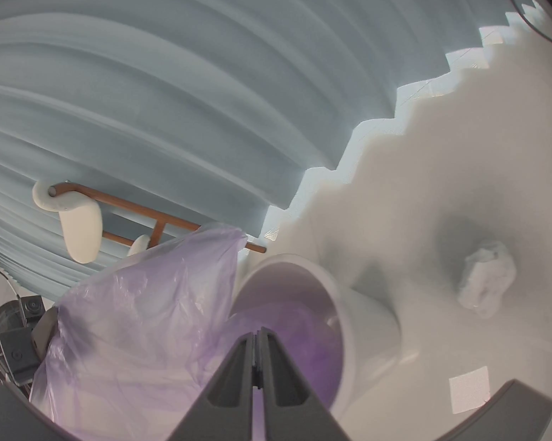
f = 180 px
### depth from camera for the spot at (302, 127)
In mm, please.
426 millimetres

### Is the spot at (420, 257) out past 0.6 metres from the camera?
No

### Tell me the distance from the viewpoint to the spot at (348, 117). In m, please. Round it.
0.47 metres

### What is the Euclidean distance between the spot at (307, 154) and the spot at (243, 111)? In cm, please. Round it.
21 centimetres

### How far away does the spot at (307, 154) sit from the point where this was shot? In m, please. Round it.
0.53 metres

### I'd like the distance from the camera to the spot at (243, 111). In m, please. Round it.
0.42 metres

